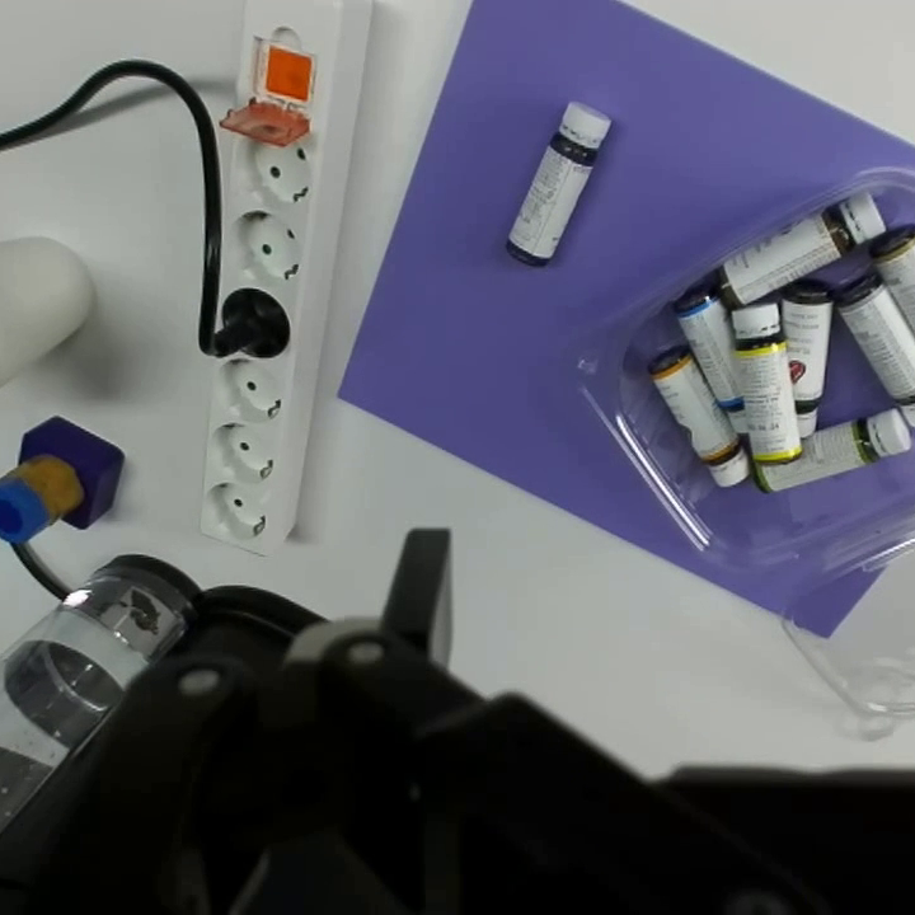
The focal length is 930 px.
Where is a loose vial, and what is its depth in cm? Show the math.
Position in the image: (552, 191)
Opposite edges: (524, 260), (591, 110)
Size in pixels = sqrt((591 - 524)^2 + (260 - 110)^2) = 164 px
Actual size: about 8.0 cm
Distance from the camera = focal length * actual size / size in pixels = 930 * 8.0 / 164 = 45.4 cm
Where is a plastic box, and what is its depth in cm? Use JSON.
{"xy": [686, 516], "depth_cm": 54.6}
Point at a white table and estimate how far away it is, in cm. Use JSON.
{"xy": [591, 611], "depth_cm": 59.8}
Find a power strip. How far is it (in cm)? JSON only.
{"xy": [311, 254], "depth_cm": 49.5}
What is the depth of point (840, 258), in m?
0.456
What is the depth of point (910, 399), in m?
0.463
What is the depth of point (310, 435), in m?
0.581
